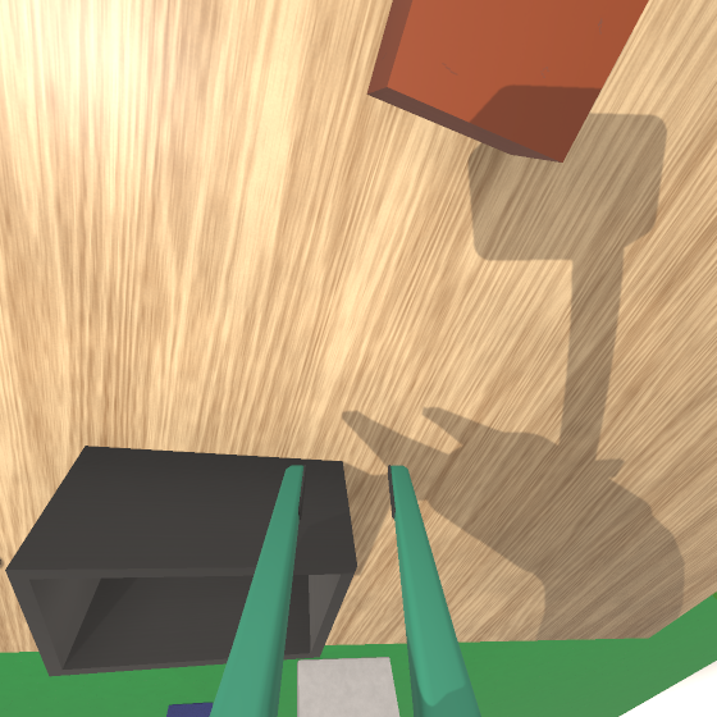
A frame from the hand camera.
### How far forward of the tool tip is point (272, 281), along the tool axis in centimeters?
4.8 centimetres

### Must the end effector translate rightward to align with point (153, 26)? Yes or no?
no

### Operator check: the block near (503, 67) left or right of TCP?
right

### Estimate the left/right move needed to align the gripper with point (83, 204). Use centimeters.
left by 8.7 centimetres

